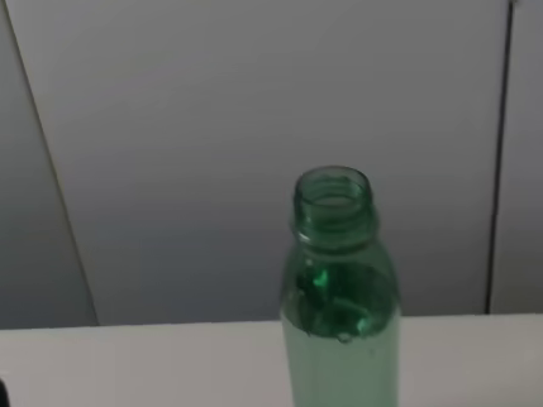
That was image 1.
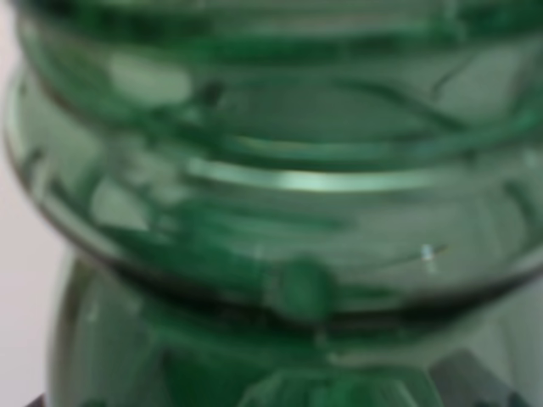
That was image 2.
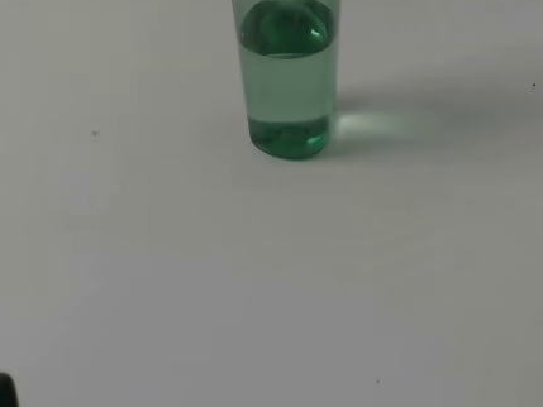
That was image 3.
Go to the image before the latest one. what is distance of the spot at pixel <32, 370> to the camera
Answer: ~23.6 cm
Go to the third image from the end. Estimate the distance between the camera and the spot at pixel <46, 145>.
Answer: ~75.8 cm
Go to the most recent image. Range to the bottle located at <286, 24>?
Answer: ~44.0 cm
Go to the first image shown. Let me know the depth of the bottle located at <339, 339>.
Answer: ~38.6 cm
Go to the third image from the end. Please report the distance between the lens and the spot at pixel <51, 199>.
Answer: ~78.9 cm
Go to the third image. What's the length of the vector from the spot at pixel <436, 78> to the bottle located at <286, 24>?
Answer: ~18.2 cm
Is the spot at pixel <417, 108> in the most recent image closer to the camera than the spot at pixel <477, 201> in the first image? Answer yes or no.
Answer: yes
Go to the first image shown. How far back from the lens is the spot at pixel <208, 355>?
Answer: ~61.6 cm
